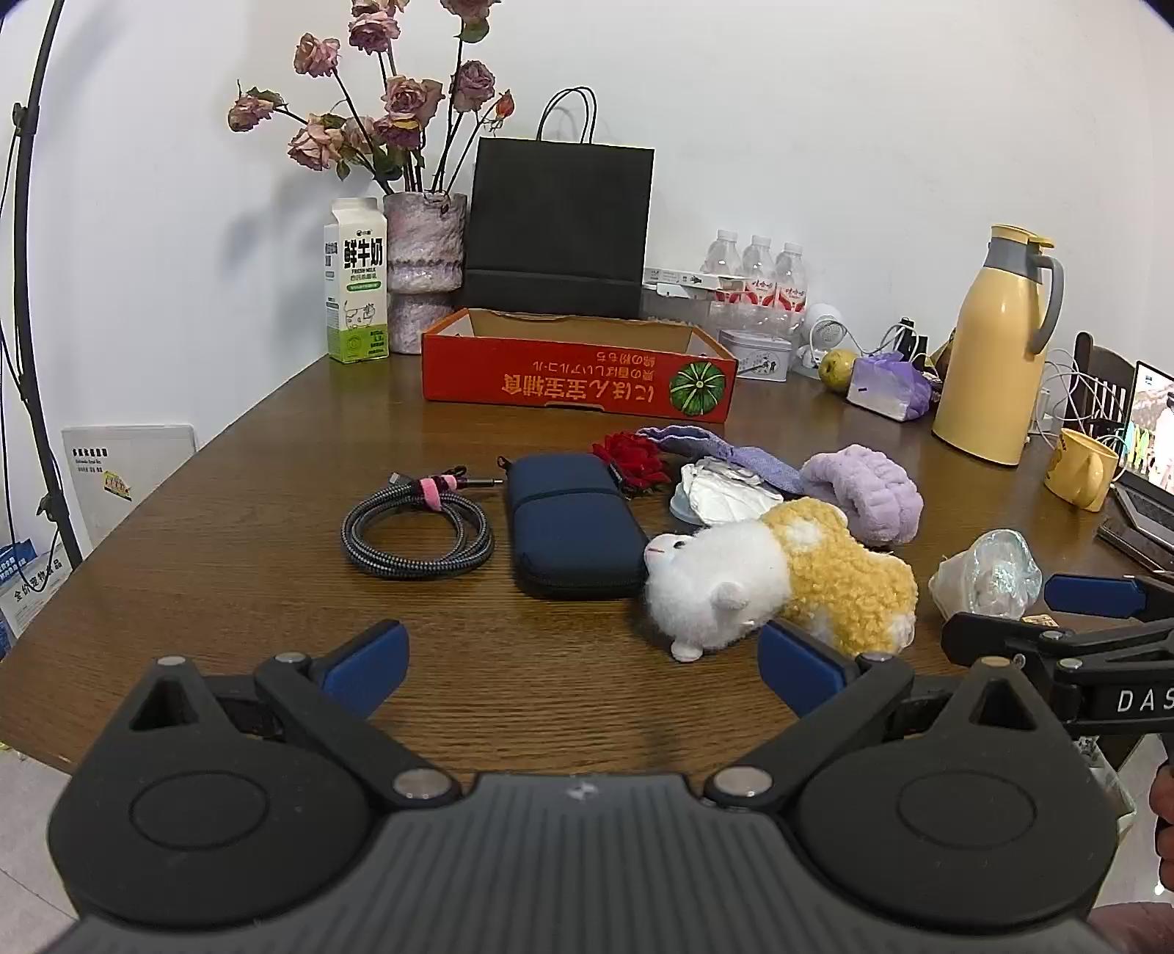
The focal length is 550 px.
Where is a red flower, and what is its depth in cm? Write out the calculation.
Location: (632, 456)
Opposite edges: (611, 433), (656, 487)
Size in pixels = sqrt((656 - 611)**2 + (487 - 433)**2) = 70 px
Real size ~ 5.2 cm
Depth = focal length * real size / size in pixels = 550 * 5.2 / 70 = 40.9 cm
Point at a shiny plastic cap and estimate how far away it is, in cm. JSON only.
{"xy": [987, 577], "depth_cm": 23.5}
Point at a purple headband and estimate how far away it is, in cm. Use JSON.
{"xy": [870, 492], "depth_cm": 32.6}
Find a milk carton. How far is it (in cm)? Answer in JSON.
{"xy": [356, 283], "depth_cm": 66.2}
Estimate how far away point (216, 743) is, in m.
0.057
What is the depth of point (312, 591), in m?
0.260
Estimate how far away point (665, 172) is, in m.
0.778
